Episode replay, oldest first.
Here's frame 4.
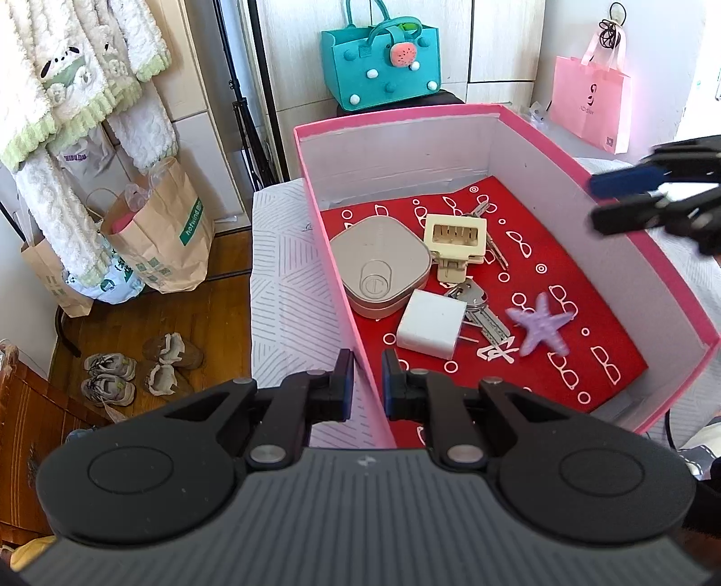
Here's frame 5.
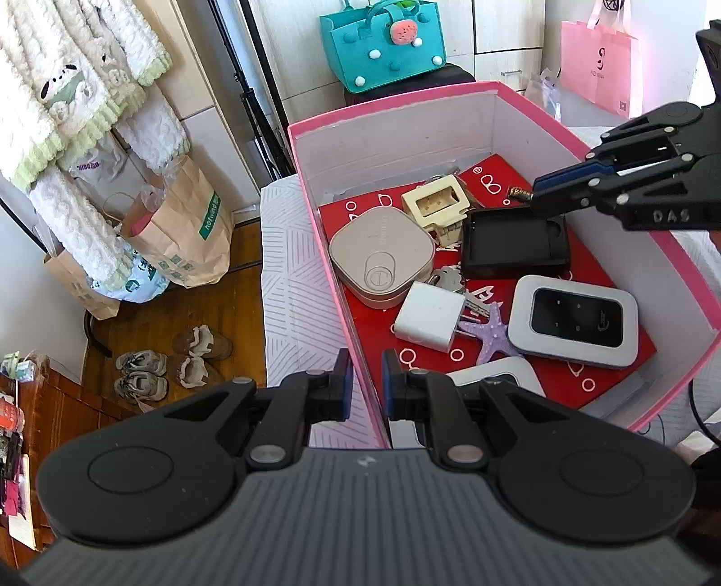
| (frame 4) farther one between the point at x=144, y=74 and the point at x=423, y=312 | the point at x=144, y=74 |
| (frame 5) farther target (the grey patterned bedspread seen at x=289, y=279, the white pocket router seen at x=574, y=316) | the grey patterned bedspread |
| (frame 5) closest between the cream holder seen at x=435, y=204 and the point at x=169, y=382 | the cream holder seen at x=435, y=204 |
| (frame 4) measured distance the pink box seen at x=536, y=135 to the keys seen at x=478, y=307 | 16 cm |
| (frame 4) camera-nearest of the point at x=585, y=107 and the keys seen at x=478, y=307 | the keys seen at x=478, y=307 |
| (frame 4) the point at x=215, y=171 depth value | 110 cm |
